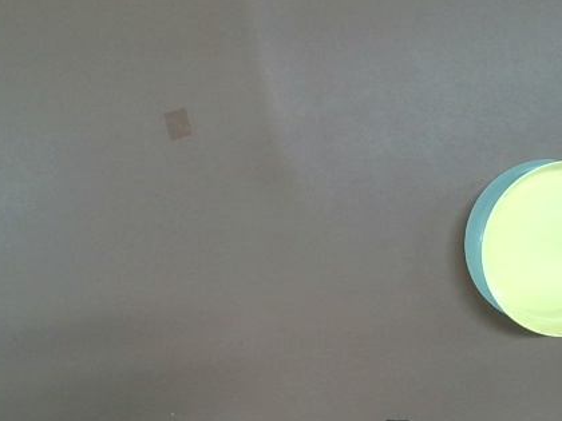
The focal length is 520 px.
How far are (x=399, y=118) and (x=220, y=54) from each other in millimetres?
203

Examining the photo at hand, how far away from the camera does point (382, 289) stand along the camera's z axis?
0.569m

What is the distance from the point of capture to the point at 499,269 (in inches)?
22.15

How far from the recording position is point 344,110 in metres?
0.564

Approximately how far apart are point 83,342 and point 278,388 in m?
0.220

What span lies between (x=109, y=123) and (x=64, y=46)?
0.306 ft

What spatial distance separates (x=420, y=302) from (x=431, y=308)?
14 mm

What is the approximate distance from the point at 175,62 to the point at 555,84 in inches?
16.16

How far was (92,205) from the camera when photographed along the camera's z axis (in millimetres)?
552

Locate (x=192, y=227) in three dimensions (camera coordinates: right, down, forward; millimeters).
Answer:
(-96, 19, 557)

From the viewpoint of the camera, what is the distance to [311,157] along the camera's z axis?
0.562 m

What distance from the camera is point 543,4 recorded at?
0.572 meters

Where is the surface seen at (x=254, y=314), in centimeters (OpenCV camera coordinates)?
(-2.9, 11.4, 56.1)

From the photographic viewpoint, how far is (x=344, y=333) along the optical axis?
56.7 cm

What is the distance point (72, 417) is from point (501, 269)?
0.496 m

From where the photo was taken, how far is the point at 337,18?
56.2 cm

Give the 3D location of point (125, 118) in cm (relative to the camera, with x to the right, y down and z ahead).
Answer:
(-16.6, -9.8, 55.2)

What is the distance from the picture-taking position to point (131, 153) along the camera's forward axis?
55.3 cm
